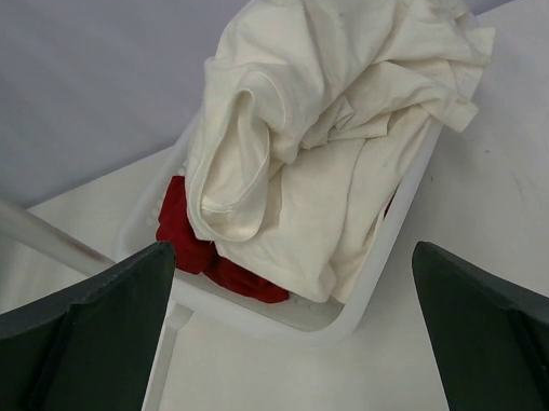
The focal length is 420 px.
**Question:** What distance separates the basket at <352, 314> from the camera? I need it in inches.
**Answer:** 10.8 inches

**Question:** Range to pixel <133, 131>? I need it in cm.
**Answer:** 63.2 centimeters

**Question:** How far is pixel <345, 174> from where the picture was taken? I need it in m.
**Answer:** 0.320 meters

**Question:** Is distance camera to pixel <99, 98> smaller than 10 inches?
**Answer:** no

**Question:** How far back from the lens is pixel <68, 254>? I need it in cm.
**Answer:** 36.9 centimeters

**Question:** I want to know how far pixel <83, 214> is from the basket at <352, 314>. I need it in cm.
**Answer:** 51.2 centimeters

